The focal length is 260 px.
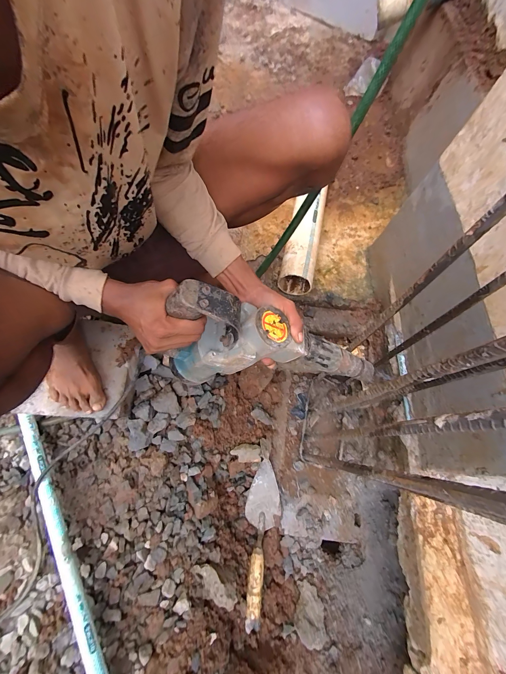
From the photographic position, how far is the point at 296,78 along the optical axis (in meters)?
1.108

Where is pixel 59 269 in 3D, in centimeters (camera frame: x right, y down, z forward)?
(-23.4, -8.2, 31.3)

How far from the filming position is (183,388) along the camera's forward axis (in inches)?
24.87

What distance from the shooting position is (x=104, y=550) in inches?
21.47

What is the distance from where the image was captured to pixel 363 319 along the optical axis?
0.715m

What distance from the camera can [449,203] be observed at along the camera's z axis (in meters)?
0.483

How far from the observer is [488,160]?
413mm

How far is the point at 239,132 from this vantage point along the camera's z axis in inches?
13.86

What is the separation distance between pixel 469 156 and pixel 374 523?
2.689 feet

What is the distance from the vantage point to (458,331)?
0.431 m

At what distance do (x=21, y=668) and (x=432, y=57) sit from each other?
6.019ft

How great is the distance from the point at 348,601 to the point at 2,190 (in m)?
0.958

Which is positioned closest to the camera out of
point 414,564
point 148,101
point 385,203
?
point 148,101

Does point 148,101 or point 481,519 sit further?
point 481,519

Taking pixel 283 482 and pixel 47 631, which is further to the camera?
pixel 283 482

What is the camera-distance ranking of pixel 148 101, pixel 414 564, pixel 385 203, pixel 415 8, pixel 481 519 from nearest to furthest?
pixel 148 101, pixel 415 8, pixel 481 519, pixel 414 564, pixel 385 203

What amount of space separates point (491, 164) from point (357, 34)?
1.461m

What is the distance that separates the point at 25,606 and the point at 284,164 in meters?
0.874

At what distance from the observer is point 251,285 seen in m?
0.409

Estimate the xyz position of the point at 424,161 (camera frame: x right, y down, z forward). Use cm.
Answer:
(52.8, -54.2, 79.9)

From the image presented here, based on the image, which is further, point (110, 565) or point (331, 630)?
point (331, 630)

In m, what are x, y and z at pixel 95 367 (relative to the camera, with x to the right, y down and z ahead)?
(-0.327, 0.062, 0.538)

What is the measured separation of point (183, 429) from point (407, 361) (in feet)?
1.742
